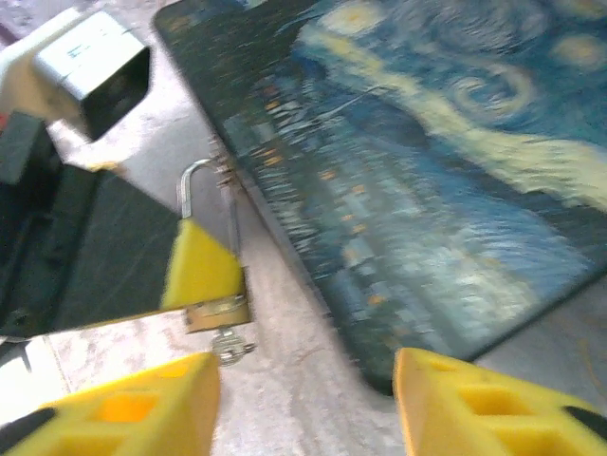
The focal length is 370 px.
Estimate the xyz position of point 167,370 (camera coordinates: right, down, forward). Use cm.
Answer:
(-3.0, 3.1, 8.0)

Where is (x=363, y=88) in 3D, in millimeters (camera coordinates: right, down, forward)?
(27, -65, 174)

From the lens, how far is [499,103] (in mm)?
152

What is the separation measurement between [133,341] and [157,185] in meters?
0.123

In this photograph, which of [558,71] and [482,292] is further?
[558,71]

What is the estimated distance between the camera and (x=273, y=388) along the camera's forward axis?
20.6cm

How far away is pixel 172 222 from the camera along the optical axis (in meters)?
0.137

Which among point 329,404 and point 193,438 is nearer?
point 193,438

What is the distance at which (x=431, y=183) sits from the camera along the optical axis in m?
0.144

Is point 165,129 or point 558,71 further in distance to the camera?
point 165,129

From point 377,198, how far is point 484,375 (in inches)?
3.29

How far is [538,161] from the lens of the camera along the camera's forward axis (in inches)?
5.37

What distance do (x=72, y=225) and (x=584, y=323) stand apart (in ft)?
0.756

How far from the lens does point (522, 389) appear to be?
0.069 meters

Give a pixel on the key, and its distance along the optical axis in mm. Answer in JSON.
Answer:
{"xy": [230, 348], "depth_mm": 158}

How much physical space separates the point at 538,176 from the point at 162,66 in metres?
0.360

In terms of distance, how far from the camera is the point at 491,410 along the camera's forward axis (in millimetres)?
73

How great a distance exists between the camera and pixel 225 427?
20.2 centimetres
